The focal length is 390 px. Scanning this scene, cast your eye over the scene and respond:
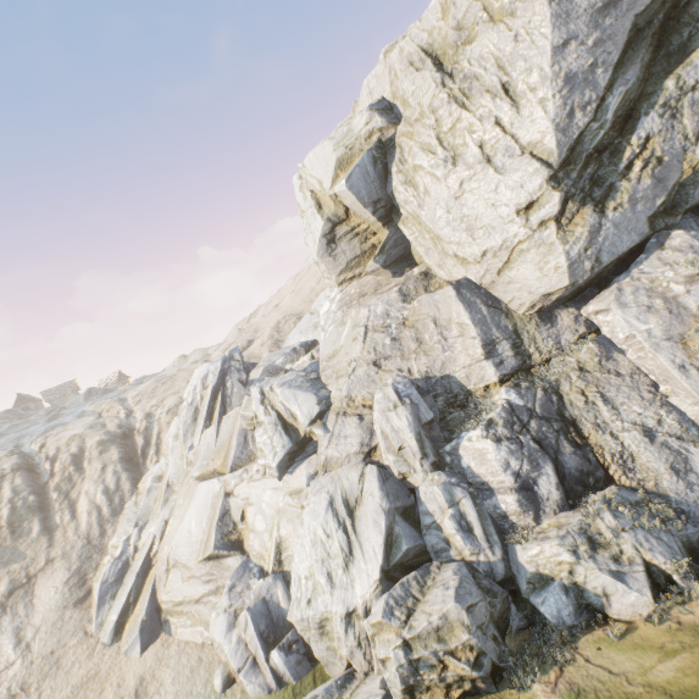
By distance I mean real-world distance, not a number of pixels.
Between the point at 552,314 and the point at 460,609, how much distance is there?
1168cm

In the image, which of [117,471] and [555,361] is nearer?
[555,361]

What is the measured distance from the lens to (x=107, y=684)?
1608cm

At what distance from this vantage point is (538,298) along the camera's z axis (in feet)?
52.2

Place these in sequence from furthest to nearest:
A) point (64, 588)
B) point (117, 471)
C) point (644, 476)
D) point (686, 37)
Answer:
point (117, 471) → point (64, 588) → point (686, 37) → point (644, 476)

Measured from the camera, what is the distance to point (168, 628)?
1764 cm

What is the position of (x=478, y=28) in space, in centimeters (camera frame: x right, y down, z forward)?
(511, -1268, 1608)

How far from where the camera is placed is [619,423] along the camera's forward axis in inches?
528

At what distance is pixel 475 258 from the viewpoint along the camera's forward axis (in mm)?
17402

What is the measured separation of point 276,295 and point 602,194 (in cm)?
6438

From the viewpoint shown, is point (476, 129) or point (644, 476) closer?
point (644, 476)

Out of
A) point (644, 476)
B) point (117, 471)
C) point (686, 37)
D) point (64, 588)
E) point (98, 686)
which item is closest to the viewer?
point (644, 476)

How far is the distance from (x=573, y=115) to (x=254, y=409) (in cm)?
1844

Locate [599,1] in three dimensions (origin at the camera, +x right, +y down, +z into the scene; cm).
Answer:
(856, -1188, 1400)

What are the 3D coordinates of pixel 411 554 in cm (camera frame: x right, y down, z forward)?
(211, 701, 1305)

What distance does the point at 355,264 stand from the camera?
2356 centimetres

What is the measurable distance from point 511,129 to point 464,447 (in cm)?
1206

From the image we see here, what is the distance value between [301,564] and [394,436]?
597 centimetres

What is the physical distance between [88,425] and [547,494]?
43.4 m

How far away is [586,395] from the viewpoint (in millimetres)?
14280

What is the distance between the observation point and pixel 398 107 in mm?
20042

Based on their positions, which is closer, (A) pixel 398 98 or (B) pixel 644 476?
(B) pixel 644 476

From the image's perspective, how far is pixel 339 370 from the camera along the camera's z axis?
20.0 meters
